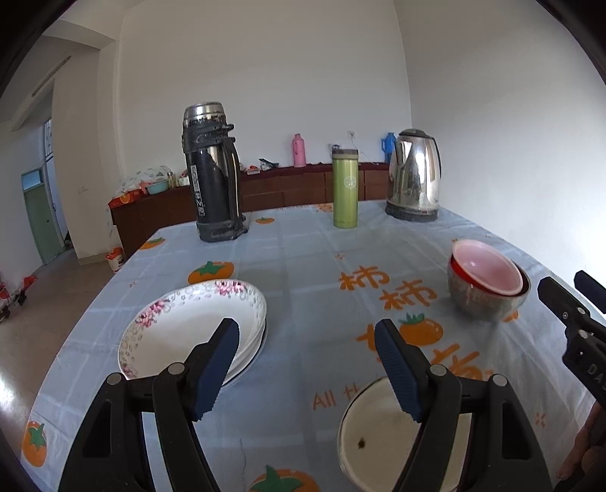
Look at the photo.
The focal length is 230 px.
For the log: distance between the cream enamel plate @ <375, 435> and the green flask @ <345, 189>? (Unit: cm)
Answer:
47.1 centimeters
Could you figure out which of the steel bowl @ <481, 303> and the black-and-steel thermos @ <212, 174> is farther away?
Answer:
the black-and-steel thermos
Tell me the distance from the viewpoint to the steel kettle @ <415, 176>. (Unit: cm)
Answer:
53.3 centimeters
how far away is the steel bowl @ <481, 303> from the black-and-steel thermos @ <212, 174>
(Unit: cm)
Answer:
53.1 centimeters
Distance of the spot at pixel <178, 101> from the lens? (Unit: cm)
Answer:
186.3 centimeters
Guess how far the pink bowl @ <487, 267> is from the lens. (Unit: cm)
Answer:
26.7 centimeters
